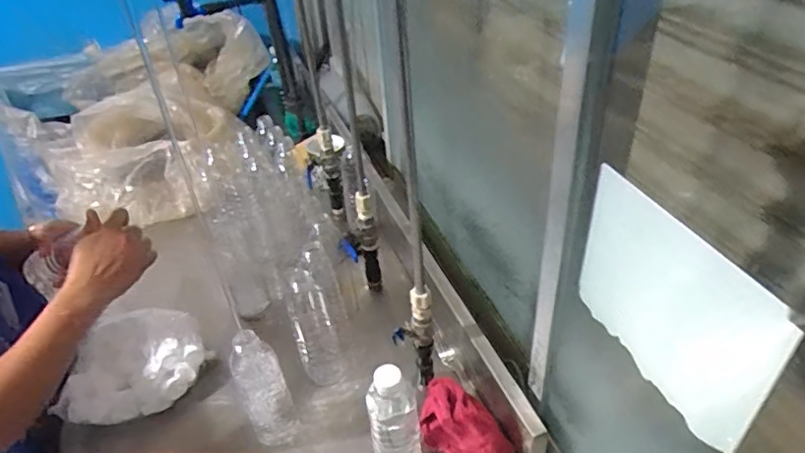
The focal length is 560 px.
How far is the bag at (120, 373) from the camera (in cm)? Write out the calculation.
Edges: (60, 392), (207, 355)
Real size ≈ 23.6 cm
Size in pixels = sqrt((207 - 60)^2 + (392 - 355)^2) = 152 px
Depth = focal length * real size / size in pixels = 560 * 23.6 / 152 = 86.9 cm
